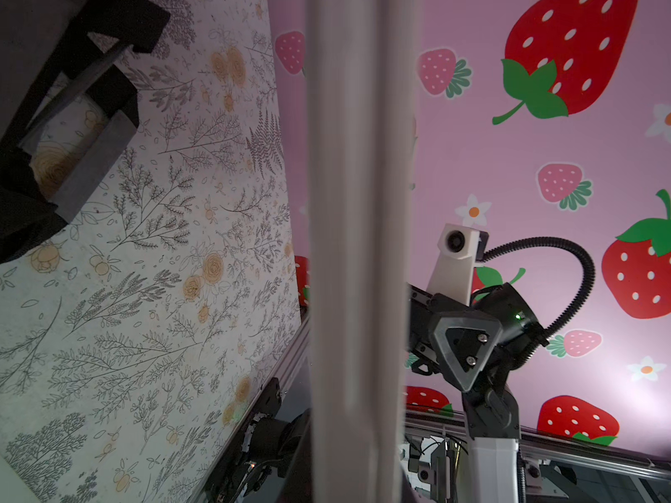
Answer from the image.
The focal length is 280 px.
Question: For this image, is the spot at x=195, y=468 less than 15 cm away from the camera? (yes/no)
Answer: No

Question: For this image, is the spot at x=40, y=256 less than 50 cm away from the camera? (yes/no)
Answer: Yes

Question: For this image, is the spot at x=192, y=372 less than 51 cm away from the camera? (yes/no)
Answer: Yes

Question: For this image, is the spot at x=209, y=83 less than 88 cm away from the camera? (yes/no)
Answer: Yes

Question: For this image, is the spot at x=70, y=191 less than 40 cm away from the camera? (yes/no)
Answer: Yes

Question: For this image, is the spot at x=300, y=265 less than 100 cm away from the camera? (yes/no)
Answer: Yes

